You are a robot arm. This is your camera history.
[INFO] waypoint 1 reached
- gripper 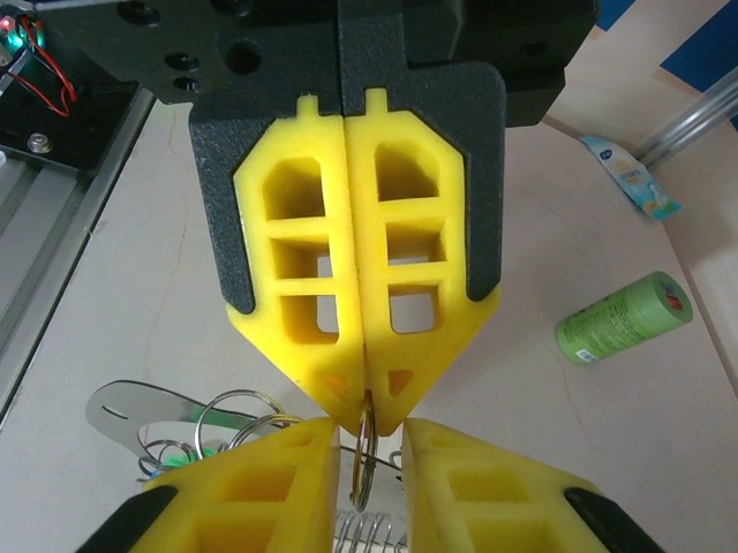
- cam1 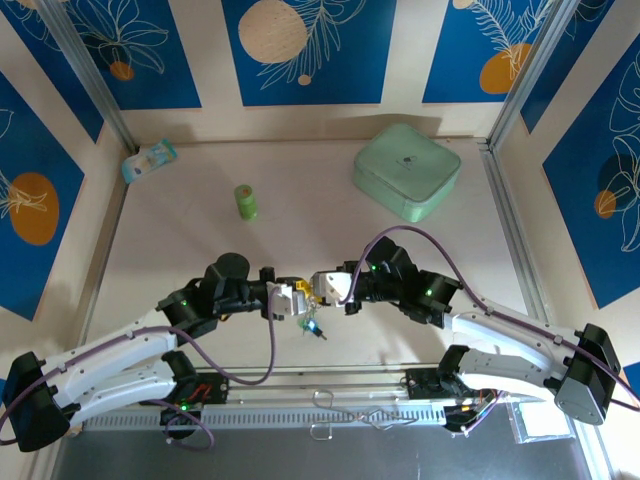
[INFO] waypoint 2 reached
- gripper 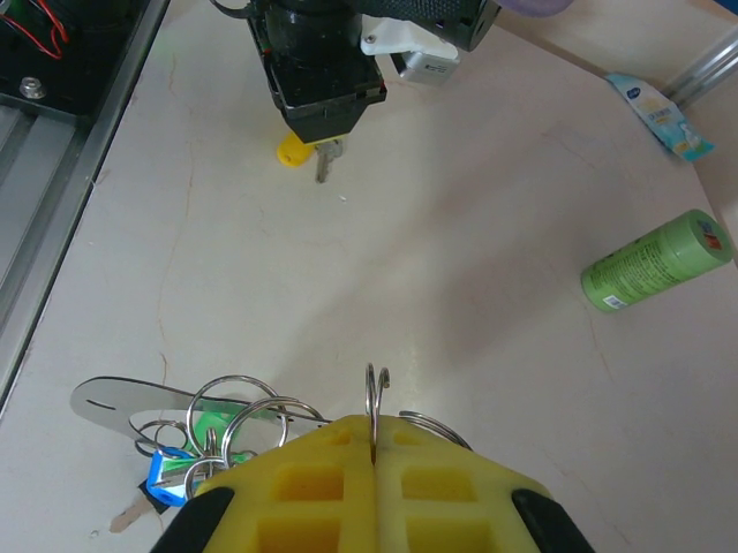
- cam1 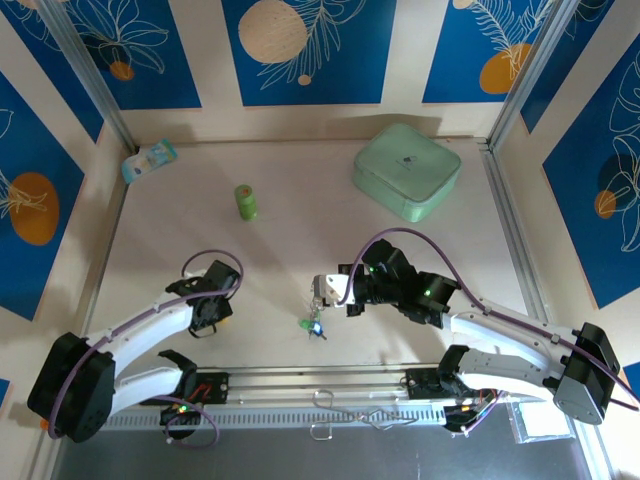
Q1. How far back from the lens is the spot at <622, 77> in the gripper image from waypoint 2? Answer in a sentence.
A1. I'd estimate 67.1 centimetres.

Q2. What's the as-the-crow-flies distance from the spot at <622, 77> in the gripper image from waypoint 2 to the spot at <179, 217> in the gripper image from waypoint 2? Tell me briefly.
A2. ~68.2 centimetres

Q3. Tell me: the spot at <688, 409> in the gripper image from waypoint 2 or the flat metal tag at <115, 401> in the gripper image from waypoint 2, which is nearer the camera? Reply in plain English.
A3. The flat metal tag at <115, 401> in the gripper image from waypoint 2, I think.

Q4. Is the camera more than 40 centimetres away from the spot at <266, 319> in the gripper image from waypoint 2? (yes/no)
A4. no

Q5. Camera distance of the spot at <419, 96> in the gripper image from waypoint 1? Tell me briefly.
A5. Around 7.3 centimetres.

